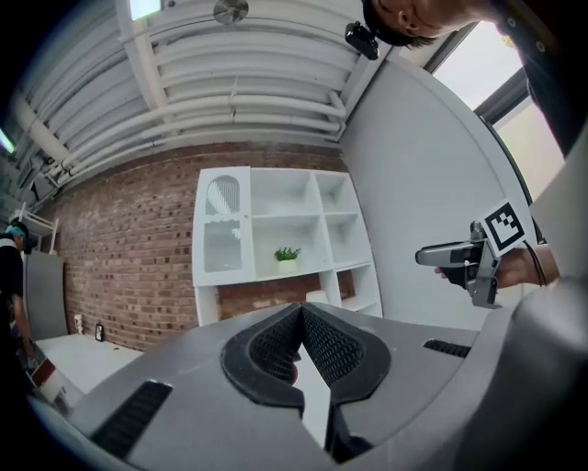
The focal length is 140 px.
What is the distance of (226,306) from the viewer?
803 mm

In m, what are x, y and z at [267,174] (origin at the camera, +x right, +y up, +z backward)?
(-0.187, 0.378, -0.833)

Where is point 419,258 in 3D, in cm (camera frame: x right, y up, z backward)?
(21.4, -4.3, -19.6)

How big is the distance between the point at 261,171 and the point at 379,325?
89.5 centimetres

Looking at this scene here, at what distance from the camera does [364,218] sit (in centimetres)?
127.9

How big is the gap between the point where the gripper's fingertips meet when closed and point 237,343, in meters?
0.067

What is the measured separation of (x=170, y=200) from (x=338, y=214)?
1297mm

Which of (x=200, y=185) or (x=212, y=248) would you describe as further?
(x=200, y=185)

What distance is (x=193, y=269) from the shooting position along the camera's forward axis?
549 mm

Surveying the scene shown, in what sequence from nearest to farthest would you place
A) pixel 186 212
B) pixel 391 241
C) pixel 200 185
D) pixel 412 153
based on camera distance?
pixel 200 185
pixel 412 153
pixel 186 212
pixel 391 241

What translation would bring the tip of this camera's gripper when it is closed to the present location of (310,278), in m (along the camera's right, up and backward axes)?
(0.092, -0.273, -0.879)

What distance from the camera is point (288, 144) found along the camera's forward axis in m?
1.298

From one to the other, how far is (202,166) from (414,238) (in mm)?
1793

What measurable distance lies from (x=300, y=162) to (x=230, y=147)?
705 millimetres

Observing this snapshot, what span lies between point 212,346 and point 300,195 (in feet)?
3.580

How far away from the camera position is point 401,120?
0.715m

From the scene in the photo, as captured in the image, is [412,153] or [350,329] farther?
[412,153]

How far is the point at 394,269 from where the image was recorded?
98.3cm

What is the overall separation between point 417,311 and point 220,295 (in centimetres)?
141.0

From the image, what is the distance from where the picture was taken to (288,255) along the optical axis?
0.835m

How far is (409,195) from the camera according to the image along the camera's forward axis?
818mm

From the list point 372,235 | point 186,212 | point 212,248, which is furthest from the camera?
point 372,235

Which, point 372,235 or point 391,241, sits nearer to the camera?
point 391,241

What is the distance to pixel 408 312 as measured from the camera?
833mm

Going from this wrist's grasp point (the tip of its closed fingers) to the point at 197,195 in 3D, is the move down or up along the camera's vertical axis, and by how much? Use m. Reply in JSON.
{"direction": "up", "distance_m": 0.261}

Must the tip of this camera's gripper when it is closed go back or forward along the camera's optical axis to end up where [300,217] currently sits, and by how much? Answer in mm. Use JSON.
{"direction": "forward", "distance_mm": 696}

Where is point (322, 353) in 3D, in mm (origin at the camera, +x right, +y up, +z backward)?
(16, -80, -75)
